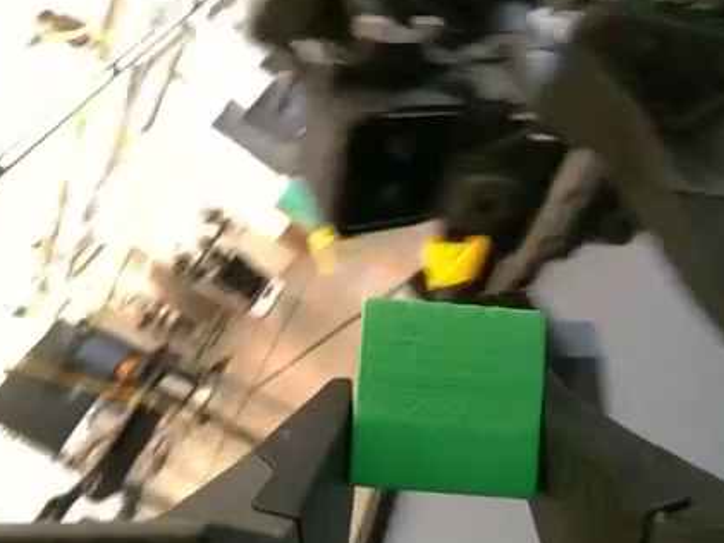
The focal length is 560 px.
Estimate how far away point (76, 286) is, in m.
3.79
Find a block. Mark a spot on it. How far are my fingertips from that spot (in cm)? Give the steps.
Where the fingertips would meet: pixel (444, 400), depth ≈ 11.0 cm
Block: pixel (451, 358), depth ≈ 8.8 cm
Ahead = object depth - fingertip depth = 8.8 - 11.0 = -2.2 cm
Right of the fingertips ≈ -0.1 cm
Down from the fingertips ≈ -1.0 cm
Distance = √(ahead² + right² + down²) = √((-2.2)² + (-0.1)² + (-1.0)²) = 2.4 cm
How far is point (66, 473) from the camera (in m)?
3.26
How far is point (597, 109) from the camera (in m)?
0.14
